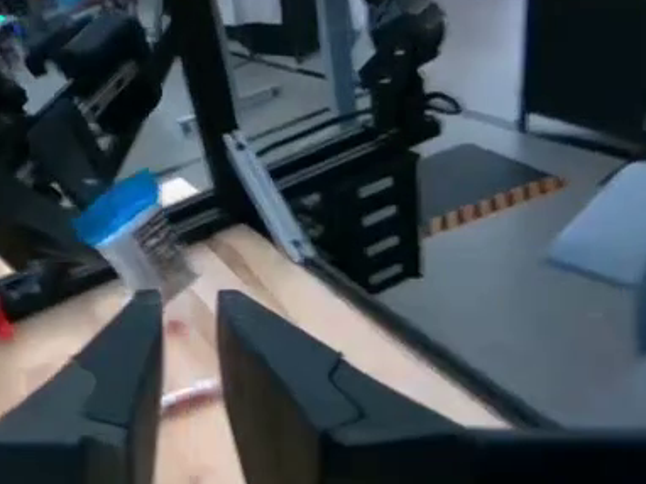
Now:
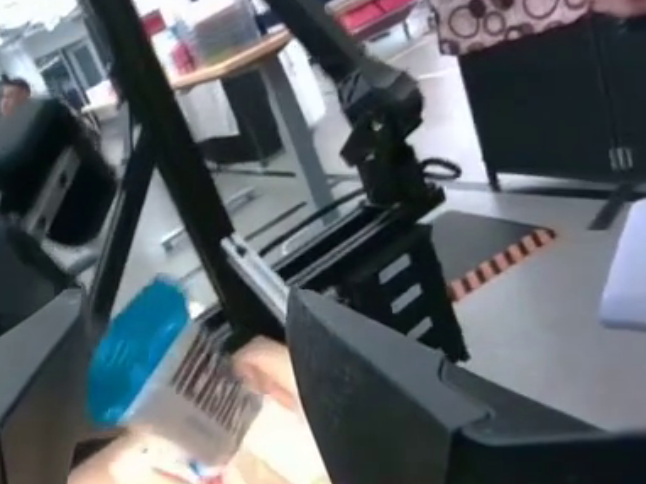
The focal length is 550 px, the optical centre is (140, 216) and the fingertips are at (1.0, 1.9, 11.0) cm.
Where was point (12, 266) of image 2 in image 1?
[66, 136]
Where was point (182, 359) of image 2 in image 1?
[144, 223]
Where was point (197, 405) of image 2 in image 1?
[145, 254]
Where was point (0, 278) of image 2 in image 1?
[55, 141]
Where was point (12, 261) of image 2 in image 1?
[67, 133]
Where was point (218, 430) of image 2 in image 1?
[155, 277]
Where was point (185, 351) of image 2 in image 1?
[147, 219]
